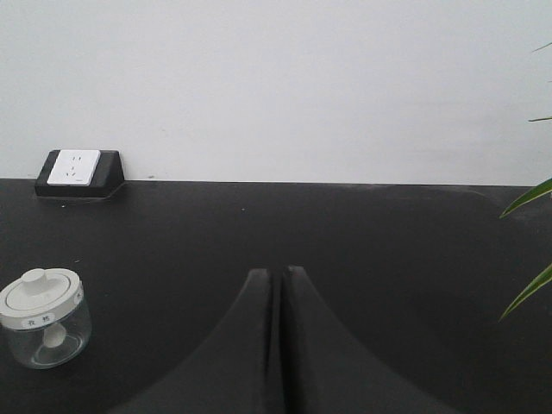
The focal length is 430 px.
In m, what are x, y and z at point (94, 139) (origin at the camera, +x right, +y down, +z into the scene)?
(-0.378, -0.110, 0.898)

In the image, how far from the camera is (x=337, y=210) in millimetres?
775

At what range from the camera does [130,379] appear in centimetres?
44.3

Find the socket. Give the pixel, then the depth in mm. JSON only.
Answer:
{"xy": [76, 171], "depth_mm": 863}

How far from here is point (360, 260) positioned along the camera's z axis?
63.1 centimetres

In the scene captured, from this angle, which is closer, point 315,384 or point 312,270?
point 315,384

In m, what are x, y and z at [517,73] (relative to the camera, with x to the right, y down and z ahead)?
(0.437, -0.213, 0.771)

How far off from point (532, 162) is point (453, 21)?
332 millimetres

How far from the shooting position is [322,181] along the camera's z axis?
2.934ft

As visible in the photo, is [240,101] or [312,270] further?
[240,101]

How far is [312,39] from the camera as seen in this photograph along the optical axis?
2.521ft

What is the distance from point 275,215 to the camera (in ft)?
2.50

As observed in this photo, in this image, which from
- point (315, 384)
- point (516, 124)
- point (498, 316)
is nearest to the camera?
point (315, 384)

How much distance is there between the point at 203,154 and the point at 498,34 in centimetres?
59.1

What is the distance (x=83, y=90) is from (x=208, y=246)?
43.6 cm

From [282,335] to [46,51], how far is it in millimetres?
897

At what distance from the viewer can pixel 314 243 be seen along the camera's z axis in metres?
0.67

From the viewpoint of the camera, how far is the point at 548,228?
2.325 ft
